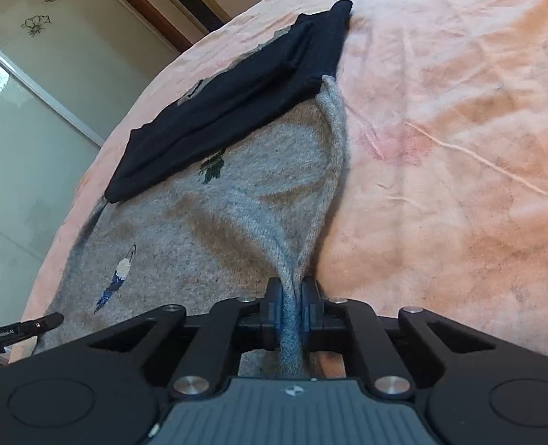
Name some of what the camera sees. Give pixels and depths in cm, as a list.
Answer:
- navy sleeves (242,94): 32.4 cm

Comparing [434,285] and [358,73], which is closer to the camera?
[434,285]

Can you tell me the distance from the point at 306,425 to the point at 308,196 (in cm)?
15.0

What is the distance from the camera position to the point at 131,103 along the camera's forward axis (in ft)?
4.135

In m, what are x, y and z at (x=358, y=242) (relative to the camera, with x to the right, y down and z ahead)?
(0.039, 0.009, 0.157)

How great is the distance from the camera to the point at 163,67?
1.463 metres

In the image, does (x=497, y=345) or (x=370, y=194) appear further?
(x=370, y=194)

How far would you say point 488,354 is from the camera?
0.059m

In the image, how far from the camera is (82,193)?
66.5cm

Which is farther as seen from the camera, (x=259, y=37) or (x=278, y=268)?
(x=259, y=37)

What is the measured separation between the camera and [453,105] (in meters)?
0.156

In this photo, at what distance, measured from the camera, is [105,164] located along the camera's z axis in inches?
25.52

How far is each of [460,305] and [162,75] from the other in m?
0.900

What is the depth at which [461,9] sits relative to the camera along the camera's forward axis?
0.616 feet

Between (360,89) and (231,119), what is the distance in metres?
0.141

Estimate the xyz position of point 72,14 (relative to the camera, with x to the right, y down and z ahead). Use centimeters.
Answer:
(-87.4, -86.2, 106.1)

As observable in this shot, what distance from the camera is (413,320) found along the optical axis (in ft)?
0.267

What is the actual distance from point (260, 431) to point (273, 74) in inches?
11.93
